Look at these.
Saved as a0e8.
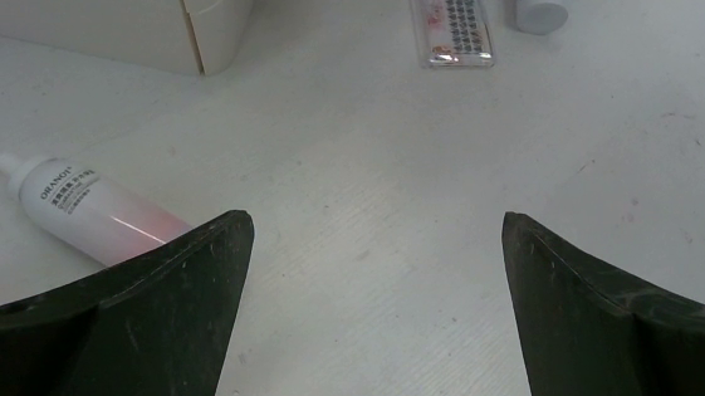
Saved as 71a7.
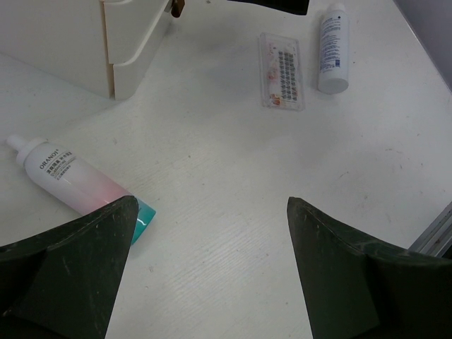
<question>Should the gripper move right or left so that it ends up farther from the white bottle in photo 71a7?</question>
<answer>left</answer>
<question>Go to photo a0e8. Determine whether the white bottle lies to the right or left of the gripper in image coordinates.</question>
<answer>left</answer>
